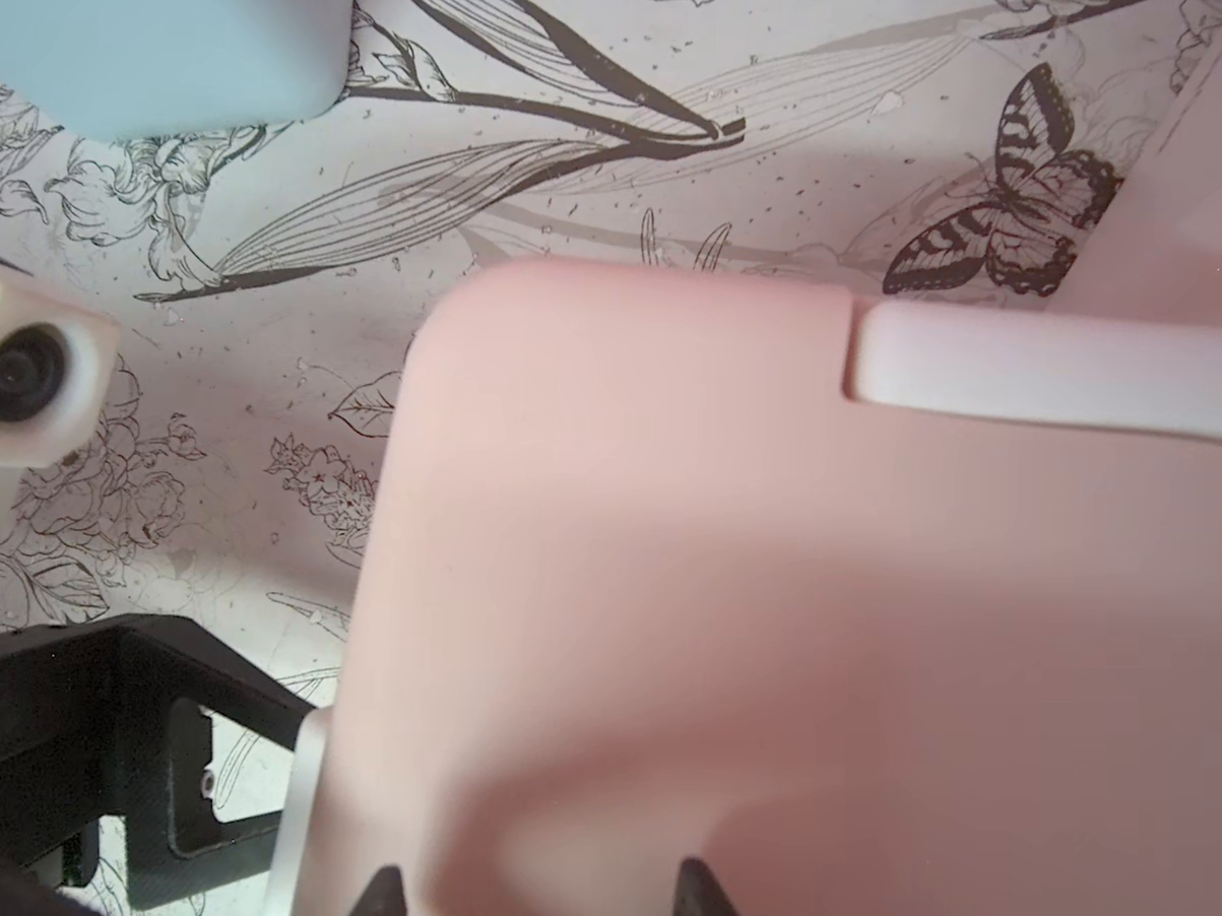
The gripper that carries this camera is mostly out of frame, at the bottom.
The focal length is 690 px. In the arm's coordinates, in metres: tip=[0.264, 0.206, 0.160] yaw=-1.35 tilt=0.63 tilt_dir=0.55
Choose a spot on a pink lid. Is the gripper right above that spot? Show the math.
Pink lid: pixel (897, 660)
Where the gripper would land: (551, 888)
Error right in the image ≈ 0.049 m
Error up in the image ≈ 0.032 m
Image right, in the arm's axes = (cos(yaw), sin(yaw)) = (cos(-1.35), sin(-1.35)) = (0.219, -0.976)
Image up, in the arm's axes = (-sin(yaw), cos(yaw)) = (0.976, 0.219)
Move = error right · image right + error up · image up = 0.049 · (0.219, -0.976) + 0.032 · (0.976, 0.219) = (0.042, -0.041) m
Target = tip + move = (0.264, 0.206) + (0.042, -0.041) = (0.306, 0.165) m
Length of the move = √(0.042² + (-0.041)²) = 0.059 m
Lined up (within 0.02 m)? 0.059 ≥ 0.02, so no
